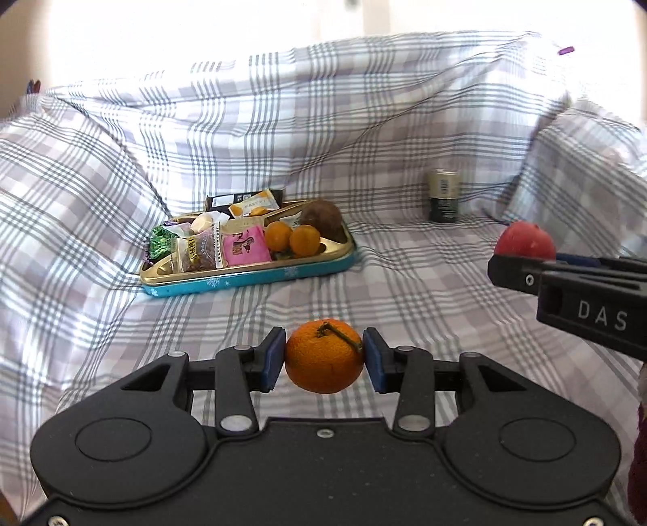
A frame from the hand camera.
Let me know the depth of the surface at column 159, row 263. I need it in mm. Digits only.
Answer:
369
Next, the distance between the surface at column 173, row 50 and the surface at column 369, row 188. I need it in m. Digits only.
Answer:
0.464
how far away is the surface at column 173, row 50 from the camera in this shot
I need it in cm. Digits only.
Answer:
39.5
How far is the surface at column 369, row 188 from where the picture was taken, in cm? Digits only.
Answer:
54.5
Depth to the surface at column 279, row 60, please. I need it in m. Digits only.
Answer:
0.407
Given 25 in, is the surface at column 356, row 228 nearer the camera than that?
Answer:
yep
